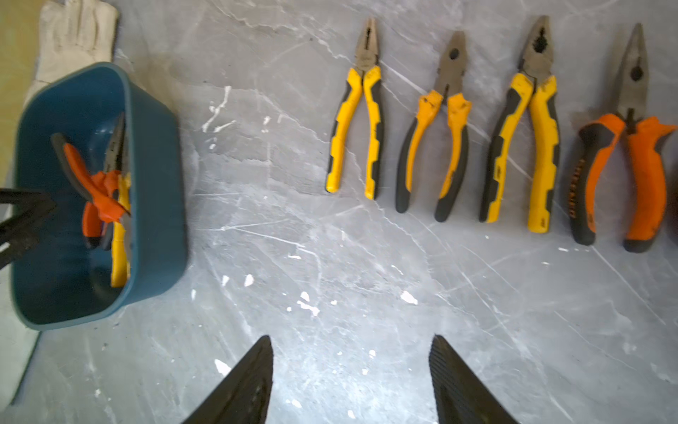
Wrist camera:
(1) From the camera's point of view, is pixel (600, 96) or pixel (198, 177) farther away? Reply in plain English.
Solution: Seen from the camera, of pixel (198, 177) and pixel (600, 96) the further one is pixel (198, 177).
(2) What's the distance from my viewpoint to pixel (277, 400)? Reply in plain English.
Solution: From the lens, pixel (277, 400) is about 0.235 m away.
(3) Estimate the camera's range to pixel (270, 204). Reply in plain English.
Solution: In camera coordinates, pixel (270, 204) has a depth of 0.261 m.
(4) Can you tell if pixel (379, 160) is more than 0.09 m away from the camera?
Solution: Yes.
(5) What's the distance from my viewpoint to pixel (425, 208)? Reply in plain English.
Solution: The distance between the lens and pixel (425, 208) is 0.226 m.
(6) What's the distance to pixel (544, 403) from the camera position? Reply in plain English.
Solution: Pixel (544, 403) appears at a camera distance of 0.189 m.
